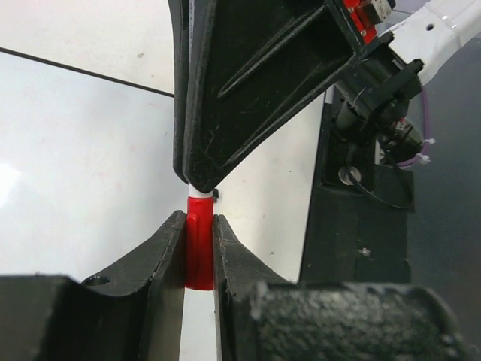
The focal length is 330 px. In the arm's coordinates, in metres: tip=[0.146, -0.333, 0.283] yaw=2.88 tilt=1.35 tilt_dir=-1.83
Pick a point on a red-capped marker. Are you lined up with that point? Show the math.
Red-capped marker: at (200, 281)
Spot straight below the gripper: (199, 221)
Offset right in the image ~ 0.001 m
Offset up in the image ~ -0.028 m
Image right, in the arm's axes = (cos(yaw), sin(yaw)) = (cos(2.88), sin(2.88)) = (-0.966, 0.259)
Image up, in the arm's axes = (-sin(yaw), cos(yaw)) = (-0.259, -0.966)
Move = offset right * image right + offset up * image up = 0.001 * (-0.966, 0.259) + (-0.028) * (-0.259, -0.966) = (0.006, 0.027) m
Target = tip + move = (0.146, -0.333) + (0.006, 0.027) = (0.152, -0.306) m
Length of the move = sqrt(0.006**2 + 0.027**2) = 0.028 m
Lined up (within 0.02 m)? 0.028 >= 0.02, so no
